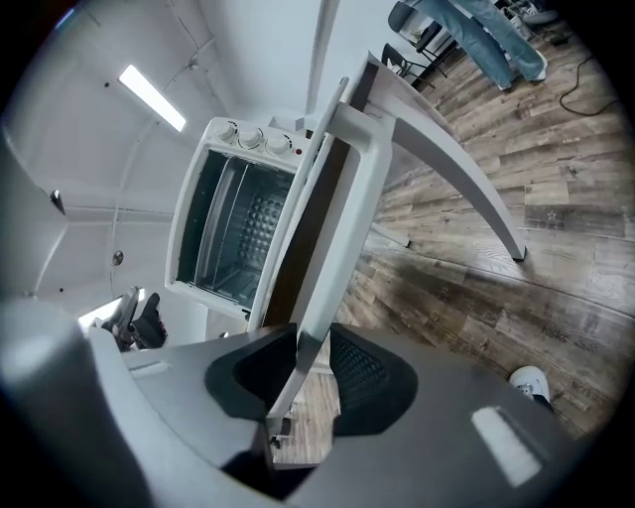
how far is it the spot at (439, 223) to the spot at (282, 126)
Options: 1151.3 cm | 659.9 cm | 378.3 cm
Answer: 378.3 cm
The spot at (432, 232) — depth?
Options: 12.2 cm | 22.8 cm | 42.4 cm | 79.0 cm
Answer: 79.0 cm
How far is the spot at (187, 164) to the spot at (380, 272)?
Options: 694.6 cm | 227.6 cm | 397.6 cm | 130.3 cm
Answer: 397.6 cm
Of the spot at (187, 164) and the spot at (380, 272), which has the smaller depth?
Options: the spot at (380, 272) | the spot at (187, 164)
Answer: the spot at (380, 272)
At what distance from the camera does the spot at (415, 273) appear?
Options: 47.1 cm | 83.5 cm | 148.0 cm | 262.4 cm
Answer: 83.5 cm
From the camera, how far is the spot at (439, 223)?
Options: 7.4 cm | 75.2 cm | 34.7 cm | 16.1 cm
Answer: 75.2 cm
